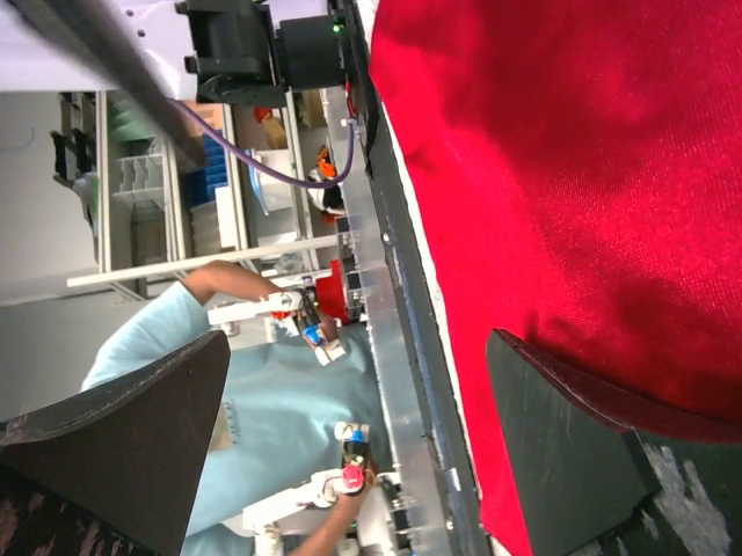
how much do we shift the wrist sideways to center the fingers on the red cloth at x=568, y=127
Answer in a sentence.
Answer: Measured sideways from the fingers, the position of the red cloth at x=568, y=127 is 52 mm right.
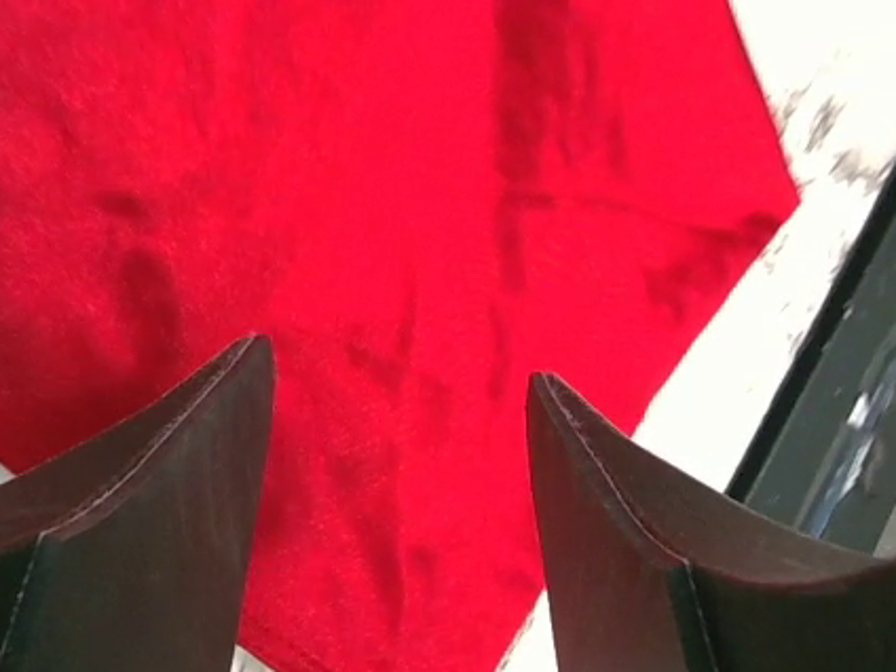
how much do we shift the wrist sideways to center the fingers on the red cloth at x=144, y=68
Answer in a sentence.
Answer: Measured sideways from the fingers, the position of the red cloth at x=144, y=68 is 53 mm left.
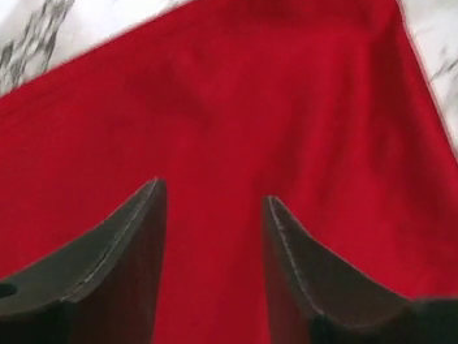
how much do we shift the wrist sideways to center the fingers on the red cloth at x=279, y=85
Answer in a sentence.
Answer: Measured sideways from the fingers, the position of the red cloth at x=279, y=85 is 30 mm right.
